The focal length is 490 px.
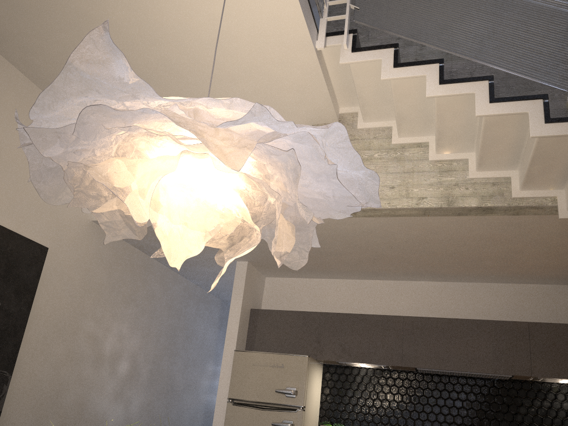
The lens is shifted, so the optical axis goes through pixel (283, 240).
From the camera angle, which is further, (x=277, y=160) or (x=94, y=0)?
(x=94, y=0)

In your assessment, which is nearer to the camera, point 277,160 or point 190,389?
point 277,160

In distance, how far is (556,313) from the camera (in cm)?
513

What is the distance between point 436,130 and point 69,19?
2.72m

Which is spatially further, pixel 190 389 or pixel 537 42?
pixel 190 389

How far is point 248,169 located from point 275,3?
2047 mm

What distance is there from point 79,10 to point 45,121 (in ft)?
7.86

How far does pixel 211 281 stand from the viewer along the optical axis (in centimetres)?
675

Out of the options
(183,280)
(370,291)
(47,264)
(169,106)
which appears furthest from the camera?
(183,280)

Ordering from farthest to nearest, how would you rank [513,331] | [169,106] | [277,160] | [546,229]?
1. [513,331]
2. [546,229]
3. [169,106]
4. [277,160]

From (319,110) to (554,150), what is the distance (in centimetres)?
184

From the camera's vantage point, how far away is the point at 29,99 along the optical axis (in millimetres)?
4189

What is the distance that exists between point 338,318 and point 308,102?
96.4 inches

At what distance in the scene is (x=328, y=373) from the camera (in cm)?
557

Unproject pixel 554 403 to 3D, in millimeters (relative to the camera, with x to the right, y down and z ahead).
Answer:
(2662, 1610, 4836)

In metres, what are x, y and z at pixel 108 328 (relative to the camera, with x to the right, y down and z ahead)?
(-1.85, 0.93, 5.19)

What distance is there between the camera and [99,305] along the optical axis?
5.05 metres

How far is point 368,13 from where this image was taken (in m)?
3.47

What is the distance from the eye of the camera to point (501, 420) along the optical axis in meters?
4.91

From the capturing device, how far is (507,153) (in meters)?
3.46

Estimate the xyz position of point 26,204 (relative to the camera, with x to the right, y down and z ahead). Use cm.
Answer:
(-218, -30, 416)

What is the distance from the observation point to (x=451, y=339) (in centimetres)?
500

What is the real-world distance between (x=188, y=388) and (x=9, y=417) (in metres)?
3.03
